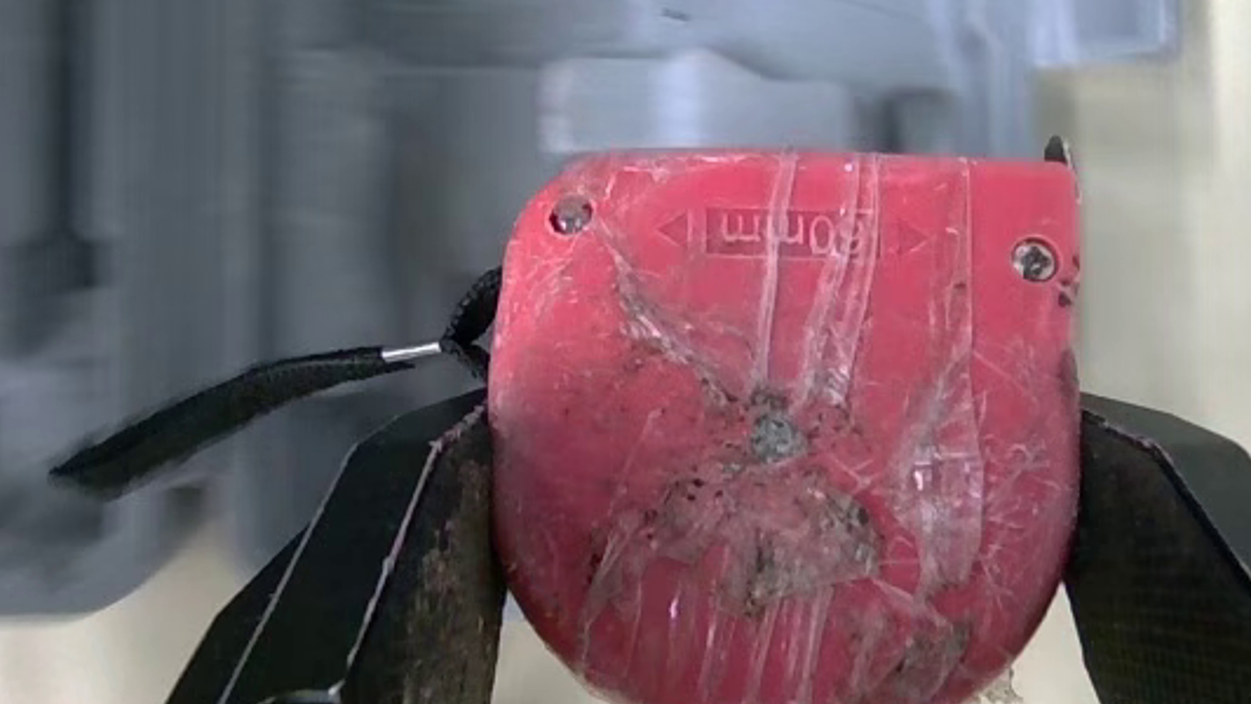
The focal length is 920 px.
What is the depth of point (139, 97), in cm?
14.3
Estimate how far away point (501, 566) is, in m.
0.088
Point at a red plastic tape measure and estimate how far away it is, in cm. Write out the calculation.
Position in the image: (782, 393)
Edge pixels: (496, 447), (1076, 447)
Apparent span = 1076 - 496 = 580 px
True span ≈ 5.4 cm
Depth = focal length · true span / apparent span = 920 · 5.4 / 580 = 8.6 cm
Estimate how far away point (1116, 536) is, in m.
0.081
